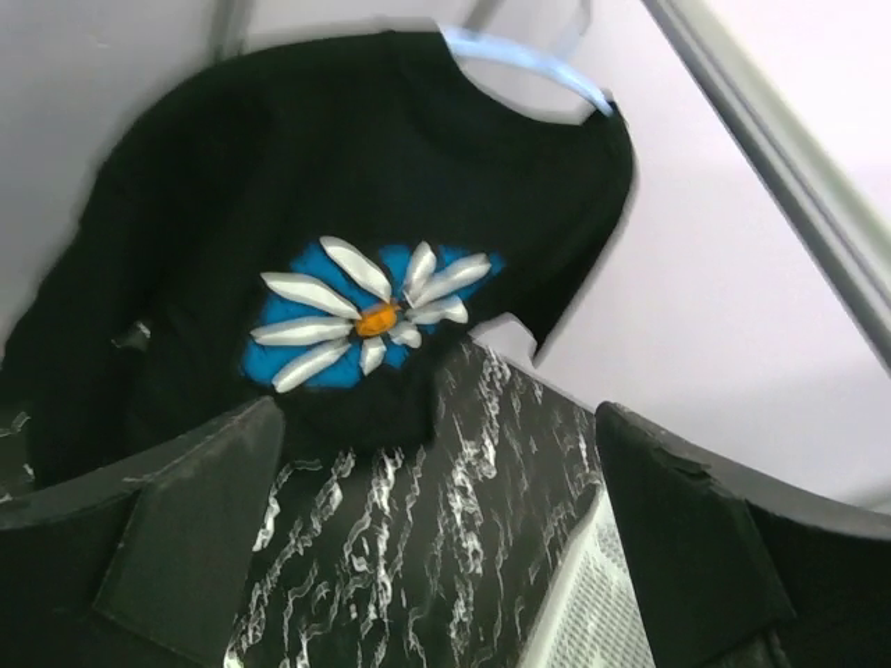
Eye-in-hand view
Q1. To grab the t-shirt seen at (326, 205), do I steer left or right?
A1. Left.

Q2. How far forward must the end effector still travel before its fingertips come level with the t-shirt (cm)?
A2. About 21.1 cm.

